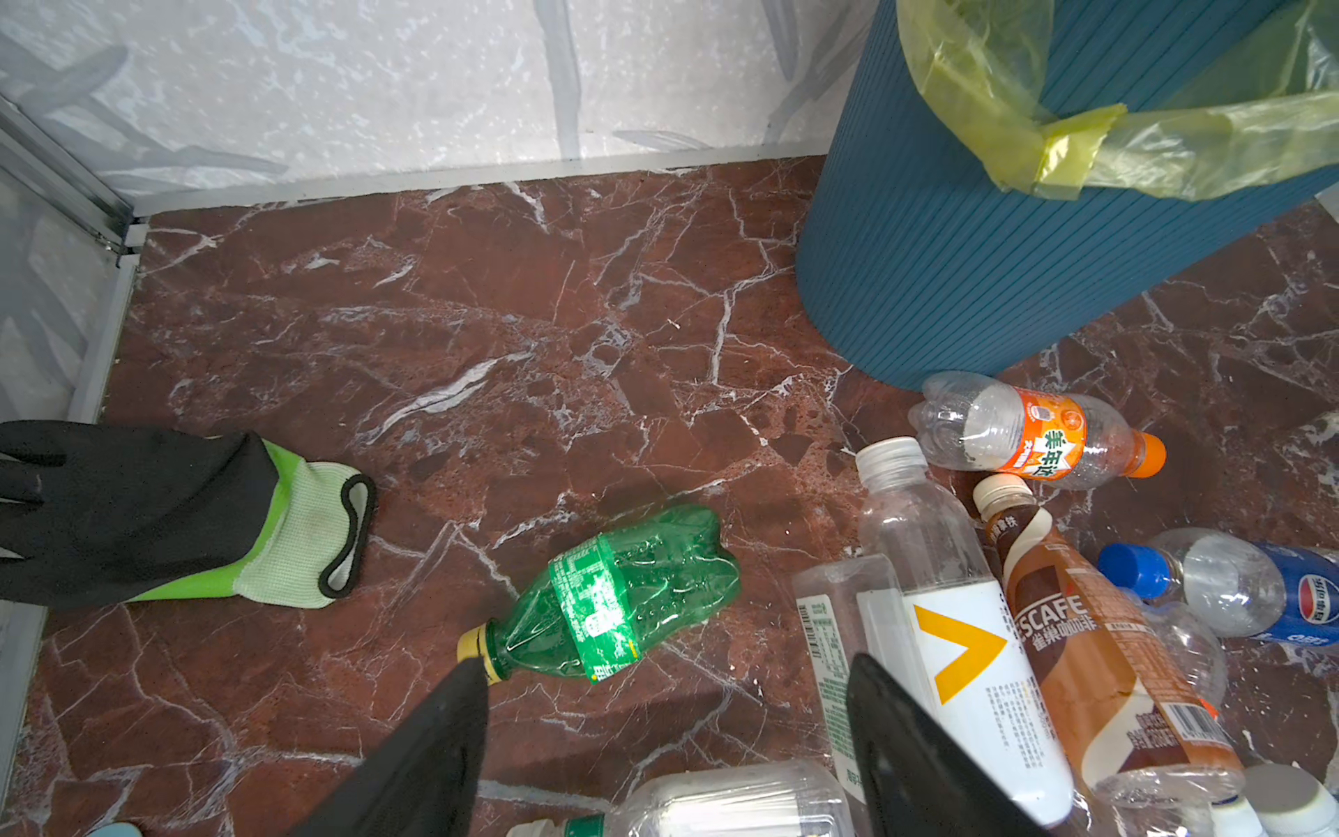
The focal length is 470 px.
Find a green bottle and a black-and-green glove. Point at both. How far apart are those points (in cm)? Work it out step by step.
Green bottle: pixel (648, 579), depth ~ 26.2 cm
Black-and-green glove: pixel (141, 513), depth ~ 27.5 cm
Gap across the image ~ 30.0 cm
Depth gap = 27.5 - 26.2 = 1.3 cm
Straight-line distance = sqrt(gap across the image**2 + depth gap**2) = sqrt(30.0**2 + 1.3**2) = 30.0 cm
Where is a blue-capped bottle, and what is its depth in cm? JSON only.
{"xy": [1206, 570], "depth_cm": 29.3}
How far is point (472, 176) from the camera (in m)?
0.415
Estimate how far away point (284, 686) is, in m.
0.265
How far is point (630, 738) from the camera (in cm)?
27.1
